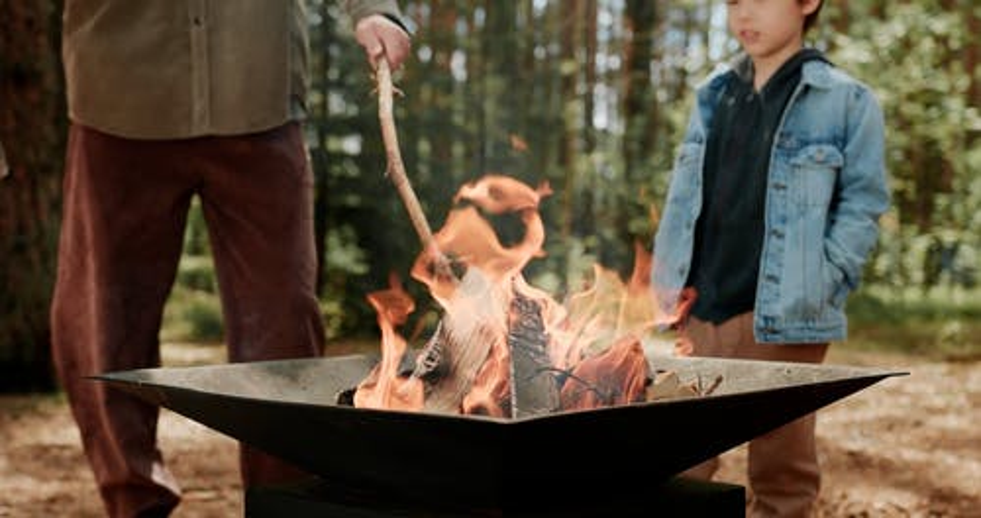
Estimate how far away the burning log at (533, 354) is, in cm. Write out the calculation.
Edge pixels: (520, 291), (523, 417)
True size ≈ 20.4 cm
Apparent size = √((523 − 520)² + (417 − 291)²) = 126 px
Focal length ≈ 1320 px
Distance = focal length × true size ÷ apparent size = 1320 × 20.4 ÷ 126 = 213.7 cm
